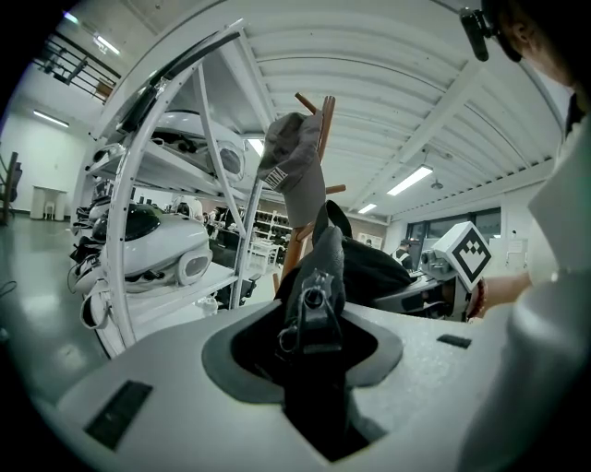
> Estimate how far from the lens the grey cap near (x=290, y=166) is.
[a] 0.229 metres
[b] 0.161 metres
[a]
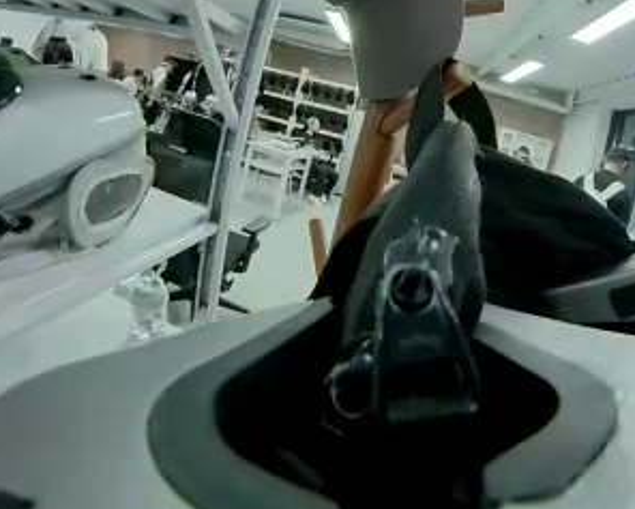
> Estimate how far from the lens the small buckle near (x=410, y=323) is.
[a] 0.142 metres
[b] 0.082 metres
[b]
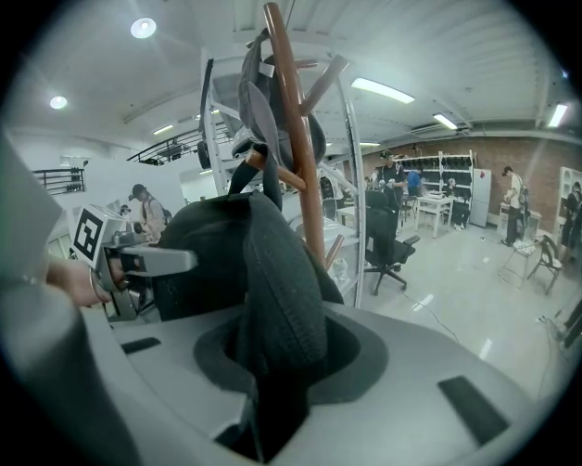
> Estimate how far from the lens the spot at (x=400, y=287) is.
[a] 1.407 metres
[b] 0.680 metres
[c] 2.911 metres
[a]
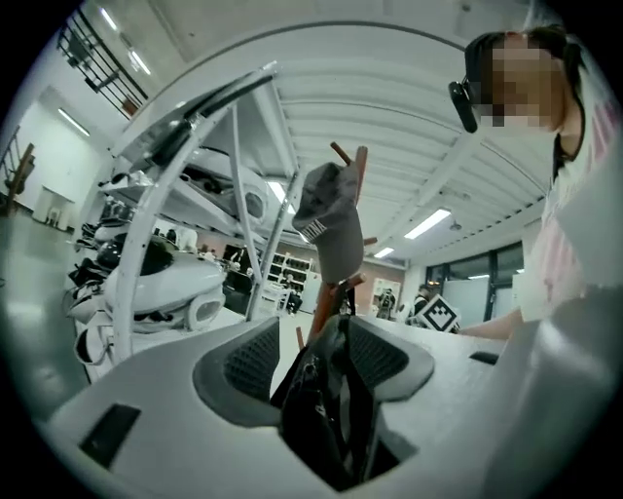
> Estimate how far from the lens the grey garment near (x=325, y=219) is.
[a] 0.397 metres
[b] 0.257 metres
[b]
